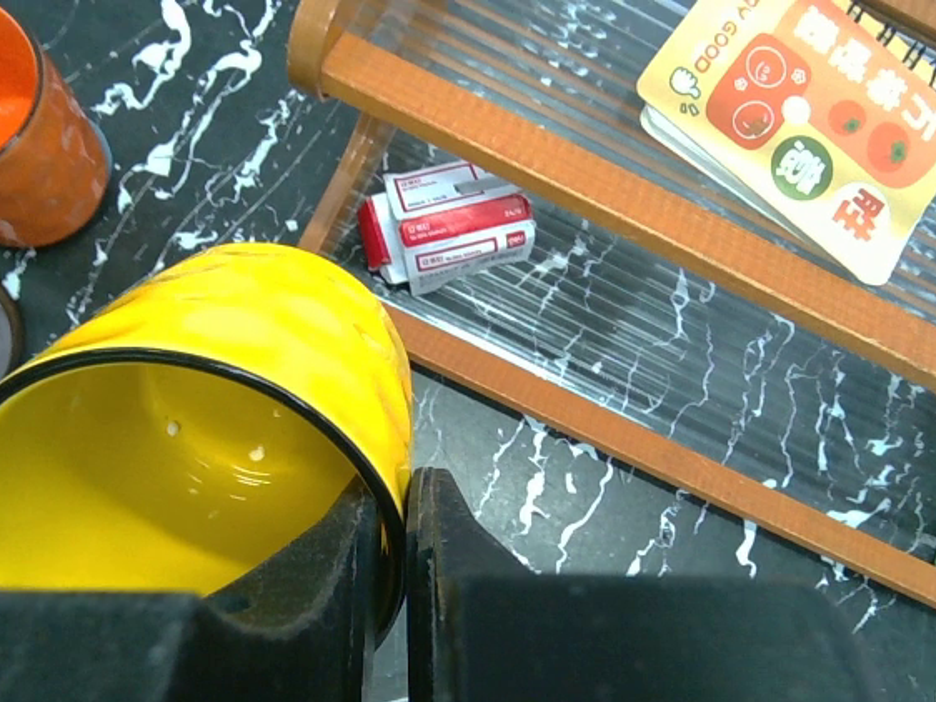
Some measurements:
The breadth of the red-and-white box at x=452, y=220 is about 6.0cm.
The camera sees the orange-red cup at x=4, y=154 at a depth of 26.2cm.
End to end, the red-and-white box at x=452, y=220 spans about 8.8cm.
